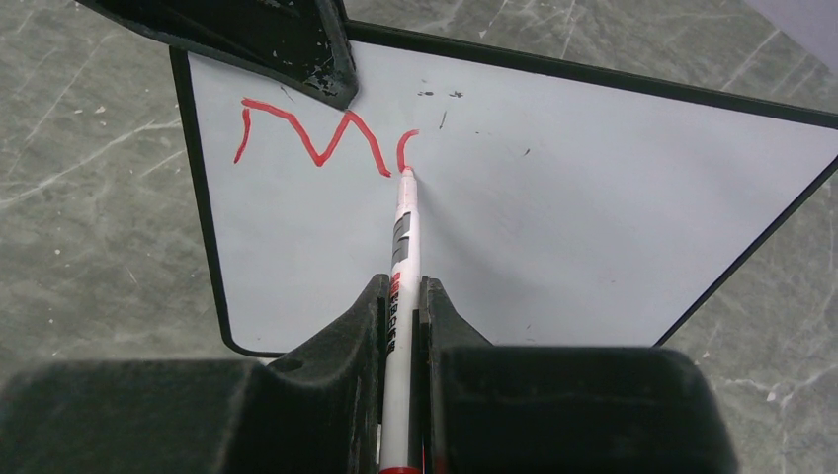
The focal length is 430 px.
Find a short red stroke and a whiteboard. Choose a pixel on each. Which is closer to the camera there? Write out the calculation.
Short red stroke: at (251, 104), depth ≈ 16.5 cm
Whiteboard: at (603, 192), depth ≈ 20.7 cm
Comparison: 16.5 < 20.7
Closer to the camera: short red stroke
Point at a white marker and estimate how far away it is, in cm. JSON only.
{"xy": [399, 424], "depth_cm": 10.1}
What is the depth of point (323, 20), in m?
0.139
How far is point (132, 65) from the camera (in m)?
0.310
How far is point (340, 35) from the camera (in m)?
0.144
